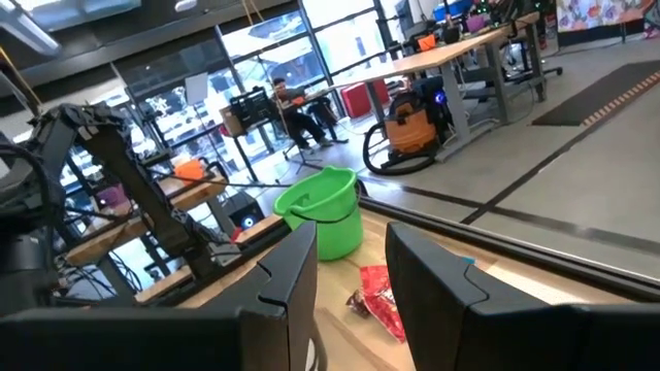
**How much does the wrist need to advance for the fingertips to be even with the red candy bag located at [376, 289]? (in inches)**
roughly 11.8 inches

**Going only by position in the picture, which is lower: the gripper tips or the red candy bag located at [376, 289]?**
the red candy bag located at [376, 289]

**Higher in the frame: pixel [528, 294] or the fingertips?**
the fingertips

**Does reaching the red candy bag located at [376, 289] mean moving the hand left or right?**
right

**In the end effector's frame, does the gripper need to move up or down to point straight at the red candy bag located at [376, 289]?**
down

